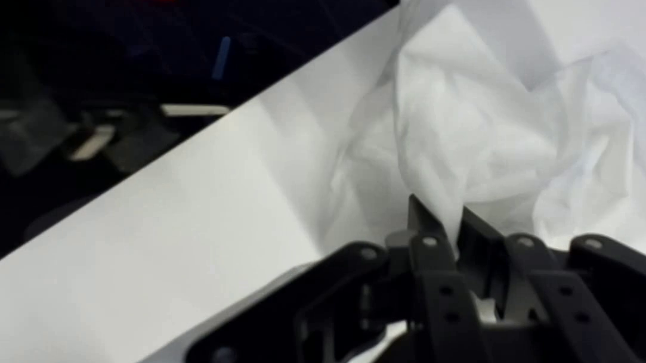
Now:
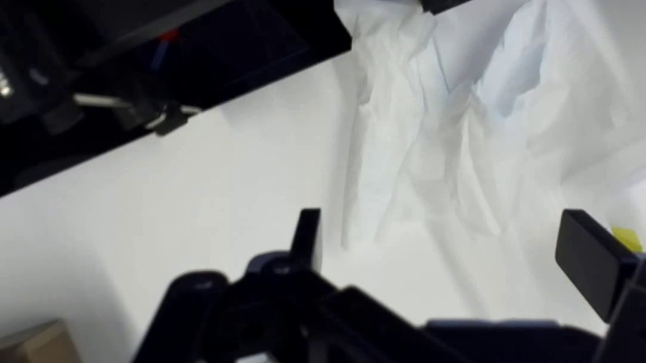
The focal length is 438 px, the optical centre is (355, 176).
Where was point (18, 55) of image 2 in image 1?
moved
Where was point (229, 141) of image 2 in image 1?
[297, 155]
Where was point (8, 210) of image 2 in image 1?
[2, 289]
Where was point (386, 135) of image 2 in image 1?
[600, 109]
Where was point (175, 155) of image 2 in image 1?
[214, 188]
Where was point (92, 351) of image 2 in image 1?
out of view
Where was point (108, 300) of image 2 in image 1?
out of view
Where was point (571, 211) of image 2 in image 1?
on the gripper
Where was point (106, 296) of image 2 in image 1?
out of view
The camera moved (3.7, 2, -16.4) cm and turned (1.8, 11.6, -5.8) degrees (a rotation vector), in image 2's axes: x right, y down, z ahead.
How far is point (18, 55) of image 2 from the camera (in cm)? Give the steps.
Same point in image 1: it moved, so can't triangulate
Depth by eye ≈ 17.0 cm
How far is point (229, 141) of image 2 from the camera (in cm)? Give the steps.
Same point in image 1: (297, 155)
Lens distortion: small
Without the rotation = (297, 155) rotated by (-1.8, -11.6, 5.8) degrees = (205, 157)
Parallax in x = 205 - 229 = -24 px
Pixels from centre = 205 - 355 = -150 px
Depth = (focal length × move right - pixels from centre × move ahead) / parallax = (438 × 3.7 - (-150) × (-16.4)) / (-24) = (1620.6 - 2460) / (-24) = -839.4 / (-24) = 35.0 cm
